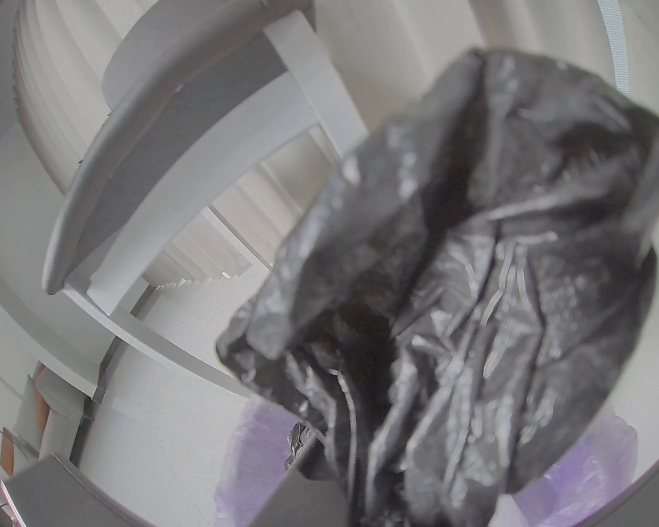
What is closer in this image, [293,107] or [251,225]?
[293,107]

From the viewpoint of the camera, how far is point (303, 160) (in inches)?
22.17

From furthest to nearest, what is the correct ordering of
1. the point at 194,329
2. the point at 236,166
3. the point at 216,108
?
the point at 194,329 > the point at 236,166 > the point at 216,108

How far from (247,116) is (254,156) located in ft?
0.086

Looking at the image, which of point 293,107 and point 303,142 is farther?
point 303,142

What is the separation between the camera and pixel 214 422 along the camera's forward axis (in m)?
0.497

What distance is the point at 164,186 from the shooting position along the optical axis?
13.7cm

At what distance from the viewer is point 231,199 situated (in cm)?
69.0

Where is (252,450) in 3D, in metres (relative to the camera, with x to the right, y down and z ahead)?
(-0.064, 0.140, 0.136)

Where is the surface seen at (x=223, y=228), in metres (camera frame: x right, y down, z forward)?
(-0.272, -0.091, 0.558)

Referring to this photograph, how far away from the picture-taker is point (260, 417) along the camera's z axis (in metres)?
0.153

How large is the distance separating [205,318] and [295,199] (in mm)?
725

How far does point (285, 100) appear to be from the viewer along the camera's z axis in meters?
0.121

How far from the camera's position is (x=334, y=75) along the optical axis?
0.372 ft

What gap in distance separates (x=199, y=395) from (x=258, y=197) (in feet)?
2.138

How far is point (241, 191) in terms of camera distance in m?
0.669

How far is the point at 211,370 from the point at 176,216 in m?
0.253

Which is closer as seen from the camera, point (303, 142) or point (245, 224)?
point (303, 142)

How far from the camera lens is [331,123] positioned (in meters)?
0.133

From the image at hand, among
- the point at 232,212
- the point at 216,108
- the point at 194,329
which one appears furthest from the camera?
the point at 194,329

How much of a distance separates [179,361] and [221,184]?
10.41 inches

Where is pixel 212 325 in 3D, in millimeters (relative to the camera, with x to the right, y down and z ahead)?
(-496, 249, 885)

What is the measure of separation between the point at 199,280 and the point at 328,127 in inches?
55.87
